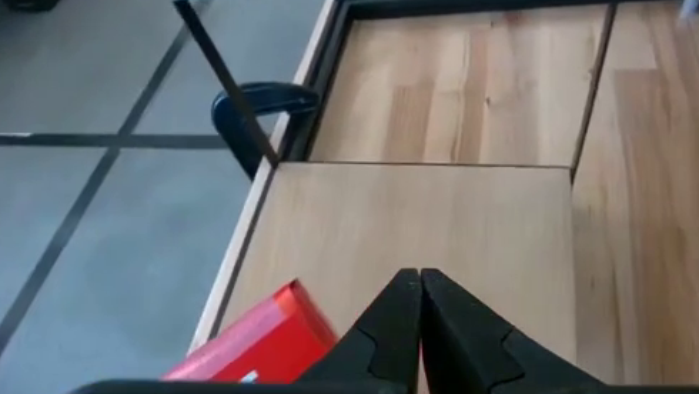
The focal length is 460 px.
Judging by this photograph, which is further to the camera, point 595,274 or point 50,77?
point 50,77

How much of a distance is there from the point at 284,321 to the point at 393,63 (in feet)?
1.145

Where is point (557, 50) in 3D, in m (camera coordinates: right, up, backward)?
(0.182, 0.128, -0.395)

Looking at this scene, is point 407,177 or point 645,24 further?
point 645,24

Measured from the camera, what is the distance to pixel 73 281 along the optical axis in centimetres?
155.4

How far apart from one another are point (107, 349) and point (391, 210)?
137.0 cm

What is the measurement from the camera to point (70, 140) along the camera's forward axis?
6.601 feet

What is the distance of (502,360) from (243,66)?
81.87 inches

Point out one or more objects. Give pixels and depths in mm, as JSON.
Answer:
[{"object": "shelf", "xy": [422, 236], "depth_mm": 275}]

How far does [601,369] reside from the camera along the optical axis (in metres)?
0.248

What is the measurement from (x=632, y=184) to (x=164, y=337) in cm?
132.8

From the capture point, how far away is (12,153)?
2.068 m

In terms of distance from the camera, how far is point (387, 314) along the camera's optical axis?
0.078m

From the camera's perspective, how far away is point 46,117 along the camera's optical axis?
7.097 feet

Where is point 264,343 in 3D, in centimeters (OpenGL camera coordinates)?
(-2.4, -4.2, -13.5)

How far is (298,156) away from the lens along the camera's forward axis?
384mm

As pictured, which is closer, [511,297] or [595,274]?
[511,297]

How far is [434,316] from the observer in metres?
0.082
